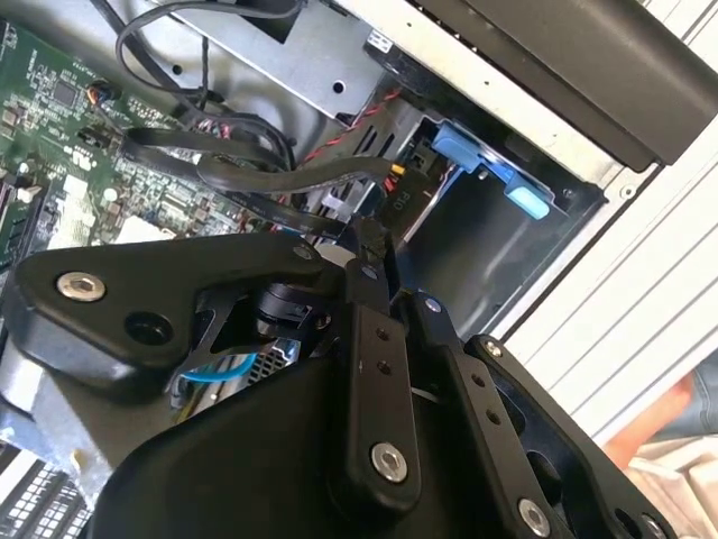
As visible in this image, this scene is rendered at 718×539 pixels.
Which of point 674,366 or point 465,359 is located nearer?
point 465,359

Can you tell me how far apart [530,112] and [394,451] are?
111mm

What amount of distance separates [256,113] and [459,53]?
0.185 m

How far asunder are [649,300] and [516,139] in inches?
11.67

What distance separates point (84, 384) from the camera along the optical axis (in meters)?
0.068

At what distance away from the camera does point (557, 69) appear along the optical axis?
0.421 ft

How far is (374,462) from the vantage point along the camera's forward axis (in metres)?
0.063

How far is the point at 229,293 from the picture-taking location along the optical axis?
94mm

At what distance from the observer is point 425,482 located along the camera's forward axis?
0.071m

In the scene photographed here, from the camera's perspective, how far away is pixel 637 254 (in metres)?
0.346

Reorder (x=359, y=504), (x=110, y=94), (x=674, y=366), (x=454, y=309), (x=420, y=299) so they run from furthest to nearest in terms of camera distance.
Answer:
(x=674, y=366)
(x=110, y=94)
(x=454, y=309)
(x=420, y=299)
(x=359, y=504)

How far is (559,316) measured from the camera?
1.209 ft

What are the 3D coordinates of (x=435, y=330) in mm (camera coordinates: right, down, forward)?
(19, 15, 110)

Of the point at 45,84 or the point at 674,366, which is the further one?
the point at 674,366

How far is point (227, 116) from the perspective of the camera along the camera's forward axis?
0.871 feet

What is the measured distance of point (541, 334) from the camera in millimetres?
376

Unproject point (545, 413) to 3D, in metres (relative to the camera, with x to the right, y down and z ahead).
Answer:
(0.042, 0.032, 0.099)

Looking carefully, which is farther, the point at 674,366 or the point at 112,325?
the point at 674,366

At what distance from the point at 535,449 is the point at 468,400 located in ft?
0.090

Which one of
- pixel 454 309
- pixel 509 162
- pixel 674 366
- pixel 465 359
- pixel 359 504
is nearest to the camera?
pixel 359 504

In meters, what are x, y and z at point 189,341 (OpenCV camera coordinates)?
(-0.028, 0.012, 0.073)

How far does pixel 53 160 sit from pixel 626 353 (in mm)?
469

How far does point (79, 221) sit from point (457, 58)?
0.919ft
